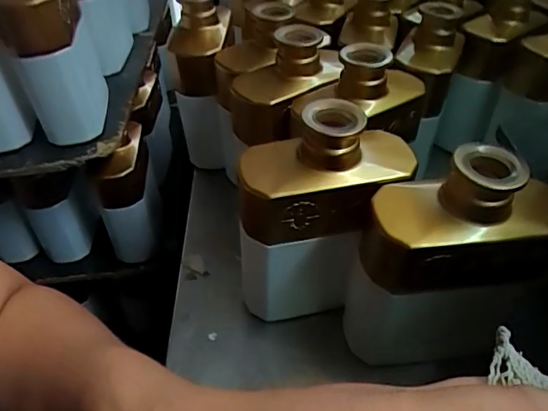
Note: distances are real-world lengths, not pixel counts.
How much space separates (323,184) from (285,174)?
2.3 centimetres

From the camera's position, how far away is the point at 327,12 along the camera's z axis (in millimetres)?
430

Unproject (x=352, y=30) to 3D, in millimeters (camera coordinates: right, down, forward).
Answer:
(67, -150, 410)

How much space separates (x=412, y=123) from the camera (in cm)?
36.6

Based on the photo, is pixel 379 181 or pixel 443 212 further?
pixel 379 181

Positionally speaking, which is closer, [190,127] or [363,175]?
[363,175]

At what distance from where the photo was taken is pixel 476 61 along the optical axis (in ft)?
1.488

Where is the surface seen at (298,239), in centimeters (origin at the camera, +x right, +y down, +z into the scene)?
(1.6, 2.2, 30.8)

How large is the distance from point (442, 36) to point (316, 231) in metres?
0.194

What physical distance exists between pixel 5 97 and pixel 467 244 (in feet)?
1.319

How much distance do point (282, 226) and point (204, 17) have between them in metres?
0.212

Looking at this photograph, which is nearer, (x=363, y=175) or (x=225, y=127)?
(x=363, y=175)

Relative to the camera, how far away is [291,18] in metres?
0.337

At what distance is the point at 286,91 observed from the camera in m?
0.343

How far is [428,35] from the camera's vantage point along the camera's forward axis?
377 mm

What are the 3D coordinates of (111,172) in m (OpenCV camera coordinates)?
(-0.169, -0.034, 0.498)

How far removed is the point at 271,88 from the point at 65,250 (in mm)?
361

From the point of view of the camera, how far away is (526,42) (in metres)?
0.424

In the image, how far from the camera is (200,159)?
524 millimetres

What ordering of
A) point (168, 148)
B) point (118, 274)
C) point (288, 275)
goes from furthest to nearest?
1. point (168, 148)
2. point (118, 274)
3. point (288, 275)

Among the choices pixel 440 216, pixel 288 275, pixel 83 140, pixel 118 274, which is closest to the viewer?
pixel 440 216

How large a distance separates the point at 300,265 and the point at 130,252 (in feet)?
1.042

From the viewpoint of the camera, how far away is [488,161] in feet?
0.841
